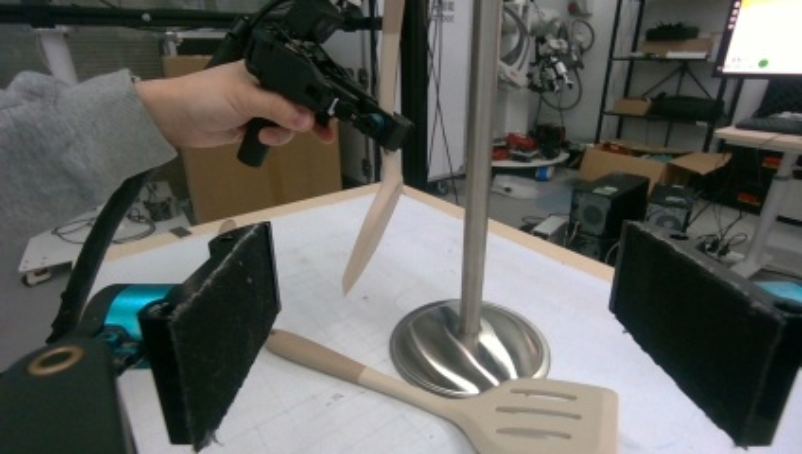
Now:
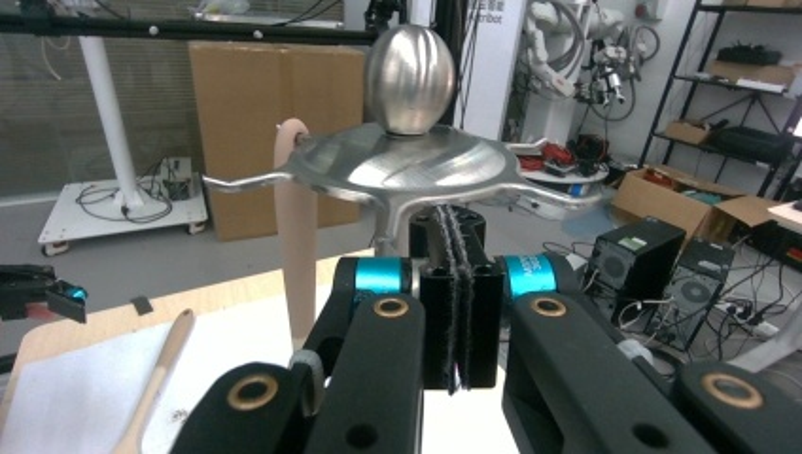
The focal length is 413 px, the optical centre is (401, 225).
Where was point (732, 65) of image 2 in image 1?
[660, 43]
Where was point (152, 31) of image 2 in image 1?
[145, 18]
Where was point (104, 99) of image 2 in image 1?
hidden
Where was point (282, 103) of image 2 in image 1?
hidden
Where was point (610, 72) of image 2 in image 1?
[556, 62]
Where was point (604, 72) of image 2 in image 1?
[550, 62]
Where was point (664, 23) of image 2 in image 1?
[595, 16]
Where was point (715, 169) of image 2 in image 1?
[663, 136]
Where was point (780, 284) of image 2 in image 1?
[738, 224]
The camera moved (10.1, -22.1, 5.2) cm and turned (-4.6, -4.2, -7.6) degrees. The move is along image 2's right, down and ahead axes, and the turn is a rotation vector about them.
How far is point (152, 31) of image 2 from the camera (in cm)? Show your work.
Same point in image 1: (145, 18)
Lens distortion: small
Corrected for the turn = (145, 18) rotated by (4.6, 4.2, 7.6) degrees = (206, -47)
Shift in y = -47 - 31 = -78 px
Pixels from centre = -47 - 225 = -272 px
Depth = (focal length * move down - pixels from centre * move ahead) / shift = (413 * (-22.1) - (-272) * 5.2) / (-78) = (-9127.3 - (-1414.4)) / (-78) = -7712.9 / (-78) = 98.9 cm
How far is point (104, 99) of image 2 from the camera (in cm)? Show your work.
Same point in image 1: hidden, so can't triangulate
Depth: about 183.0 cm
